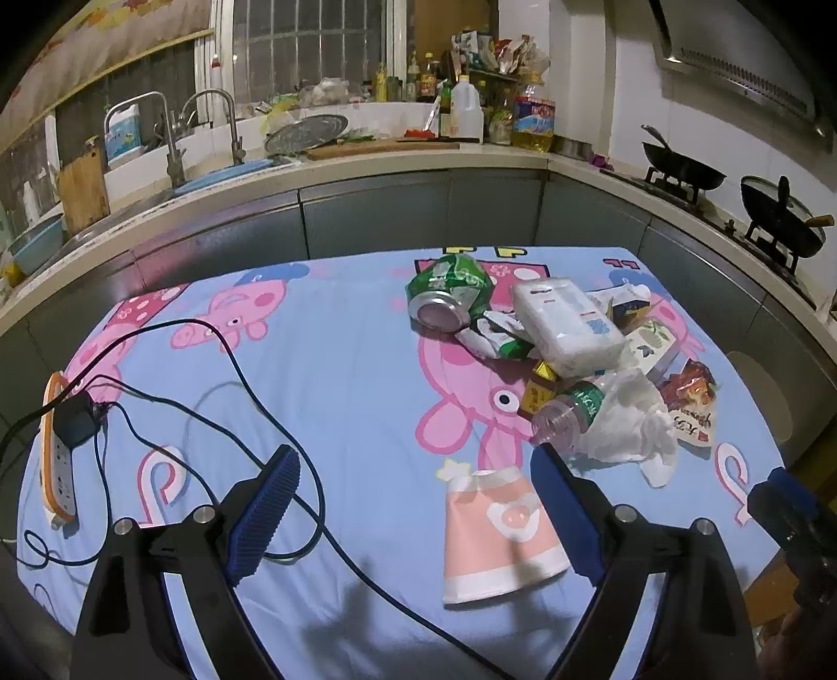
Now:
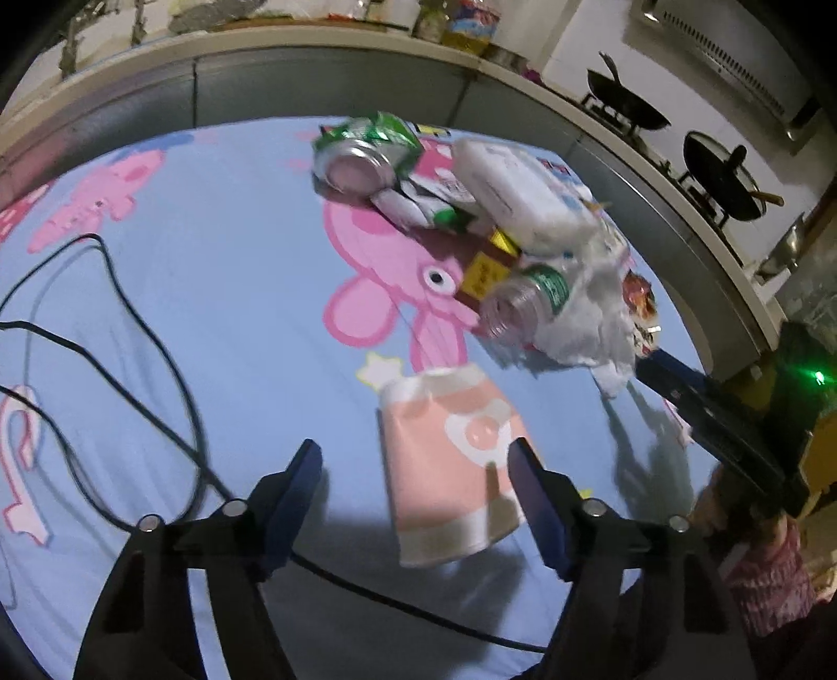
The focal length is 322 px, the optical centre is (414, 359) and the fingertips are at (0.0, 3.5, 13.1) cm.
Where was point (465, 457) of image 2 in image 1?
[500, 533]
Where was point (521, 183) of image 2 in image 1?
[555, 320]
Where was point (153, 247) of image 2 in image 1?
[286, 368]
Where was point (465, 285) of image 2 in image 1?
[524, 405]
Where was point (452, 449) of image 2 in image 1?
[491, 526]
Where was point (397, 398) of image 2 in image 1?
[453, 489]
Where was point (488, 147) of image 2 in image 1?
[533, 289]
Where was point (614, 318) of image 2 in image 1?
[651, 417]
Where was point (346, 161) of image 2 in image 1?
[430, 307]
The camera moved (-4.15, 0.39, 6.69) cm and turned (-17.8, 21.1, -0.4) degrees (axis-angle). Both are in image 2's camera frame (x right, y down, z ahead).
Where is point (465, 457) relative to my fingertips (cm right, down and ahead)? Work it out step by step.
Same point in image 1: (500, 533)
Lens distortion: too large to triangulate
Depth by eye ≈ 13.7 cm
Right of the camera ≈ 2.3 cm
Down from the camera ≈ 4.4 cm
From the fingertips = (right, down, depth) - fingertips = (2.3, 4.4, 13.7) - (0.0, 3.5, 13.1) = (2.3, 0.9, 0.6) cm
Is that point where the fingertips would close? maybe
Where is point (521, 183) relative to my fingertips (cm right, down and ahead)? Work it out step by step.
Same point in image 1: (555, 320)
Lens distortion: large, but it mostly cancels out here
Without the rotation = (555, 320) rotated by (17.8, -21.1, 0.4) degrees = (434, 219)
Shift in x = 434 - 521 = -87 px
Pixels from centre = 434 - 414 = 20 px
Depth = (focal length * move right - pixels from centre * move ahead) / shift = (322 * (-4.15) - 20 * 6.69) / (-87) = (-1336.3 - 133.8) / (-87) = -1470.1 / (-87) = 16.9 cm
Right of the camera ≈ 6.6 cm
Down from the camera ≈ -10.8 cm
From the fingertips = (right, down, depth) - fingertips = (6.6, -10.8, 16.9) - (0.0, 3.5, 13.1) = (6.6, -14.3, 3.8) cm
Is that point where the fingertips would close? no
